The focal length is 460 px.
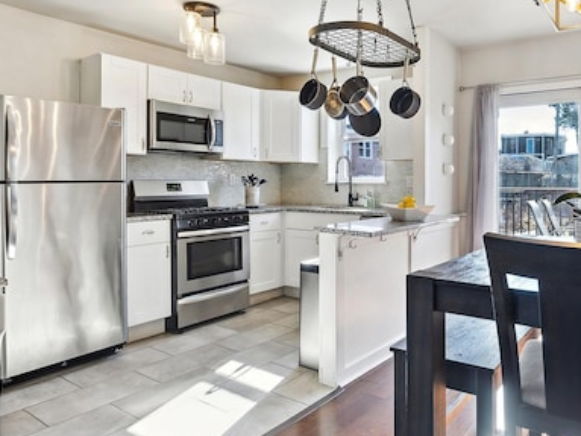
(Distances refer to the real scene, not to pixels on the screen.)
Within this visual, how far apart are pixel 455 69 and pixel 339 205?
6.24 feet

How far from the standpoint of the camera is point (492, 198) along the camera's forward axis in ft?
13.4

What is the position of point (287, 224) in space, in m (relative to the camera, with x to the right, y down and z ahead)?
(0.00, 0.05, 4.85)

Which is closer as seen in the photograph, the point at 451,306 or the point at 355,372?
the point at 451,306

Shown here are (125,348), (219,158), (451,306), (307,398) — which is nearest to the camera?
(451,306)

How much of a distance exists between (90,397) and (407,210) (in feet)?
7.49

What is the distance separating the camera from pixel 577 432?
3.72ft

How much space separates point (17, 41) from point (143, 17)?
35.8 inches

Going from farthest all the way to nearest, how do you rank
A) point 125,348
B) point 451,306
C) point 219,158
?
1. point 219,158
2. point 125,348
3. point 451,306

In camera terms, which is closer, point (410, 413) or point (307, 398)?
point (410, 413)

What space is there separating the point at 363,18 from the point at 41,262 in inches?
113

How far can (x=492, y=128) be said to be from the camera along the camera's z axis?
402 cm

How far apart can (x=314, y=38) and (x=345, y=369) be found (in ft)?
6.33

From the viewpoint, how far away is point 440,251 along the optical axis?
379 cm

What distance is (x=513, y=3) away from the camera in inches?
122

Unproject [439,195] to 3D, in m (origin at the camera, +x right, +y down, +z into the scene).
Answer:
(1.36, -0.21, 4.02)

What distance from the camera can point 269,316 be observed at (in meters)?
4.33

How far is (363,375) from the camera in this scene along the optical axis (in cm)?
296

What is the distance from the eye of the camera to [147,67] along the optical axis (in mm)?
4086

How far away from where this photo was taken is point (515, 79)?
12.9ft

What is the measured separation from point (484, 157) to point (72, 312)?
3497 mm

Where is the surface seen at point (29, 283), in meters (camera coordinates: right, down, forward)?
(-1.58, 0.39, 3.15)

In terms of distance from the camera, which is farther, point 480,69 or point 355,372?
point 480,69
